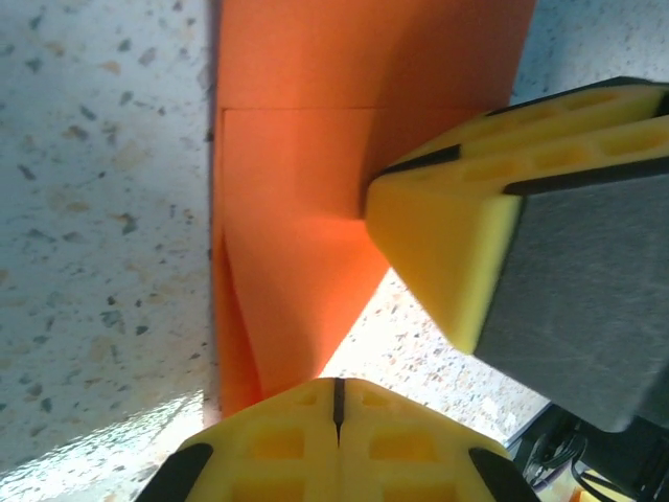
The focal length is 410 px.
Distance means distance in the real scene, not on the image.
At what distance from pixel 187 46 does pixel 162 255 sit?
0.036 metres

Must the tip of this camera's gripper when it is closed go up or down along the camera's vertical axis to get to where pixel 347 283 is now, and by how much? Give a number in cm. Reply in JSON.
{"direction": "up", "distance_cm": 2.5}

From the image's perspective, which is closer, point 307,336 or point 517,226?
point 517,226

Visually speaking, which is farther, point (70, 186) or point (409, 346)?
point (409, 346)

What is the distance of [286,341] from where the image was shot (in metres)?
0.103

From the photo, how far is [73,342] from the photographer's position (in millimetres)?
70

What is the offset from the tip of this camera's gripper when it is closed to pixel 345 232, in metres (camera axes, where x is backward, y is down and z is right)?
(-0.009, -0.039, 0.001)

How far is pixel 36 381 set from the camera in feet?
0.223

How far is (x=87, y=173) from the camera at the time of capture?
62mm

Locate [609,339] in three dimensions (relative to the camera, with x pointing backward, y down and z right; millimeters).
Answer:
(-71, 16, 48)

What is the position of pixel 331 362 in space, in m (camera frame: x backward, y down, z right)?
(-0.119, 0.033, -0.001)

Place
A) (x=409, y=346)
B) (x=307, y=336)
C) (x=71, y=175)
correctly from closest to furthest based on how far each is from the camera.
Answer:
(x=71, y=175) < (x=307, y=336) < (x=409, y=346)

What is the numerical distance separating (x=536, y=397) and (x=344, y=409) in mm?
283

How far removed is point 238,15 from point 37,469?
8.8cm

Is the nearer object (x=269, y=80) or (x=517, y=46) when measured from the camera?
(x=269, y=80)

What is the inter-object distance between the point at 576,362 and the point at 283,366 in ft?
0.218

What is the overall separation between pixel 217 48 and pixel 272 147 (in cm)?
2.0

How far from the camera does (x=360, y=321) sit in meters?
0.121

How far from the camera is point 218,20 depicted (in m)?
0.066

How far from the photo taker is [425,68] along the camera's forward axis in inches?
3.89

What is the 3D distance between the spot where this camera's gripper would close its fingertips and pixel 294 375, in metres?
0.020

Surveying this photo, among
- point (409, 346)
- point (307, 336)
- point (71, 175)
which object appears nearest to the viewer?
point (71, 175)

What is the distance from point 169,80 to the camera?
0.064 metres

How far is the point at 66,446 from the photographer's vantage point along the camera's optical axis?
0.076 meters

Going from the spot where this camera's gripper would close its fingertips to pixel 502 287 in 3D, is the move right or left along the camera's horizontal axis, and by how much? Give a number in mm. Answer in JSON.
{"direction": "right", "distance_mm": 29}

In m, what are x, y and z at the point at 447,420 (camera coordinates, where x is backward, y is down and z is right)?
(-0.070, 0.029, 0.020)
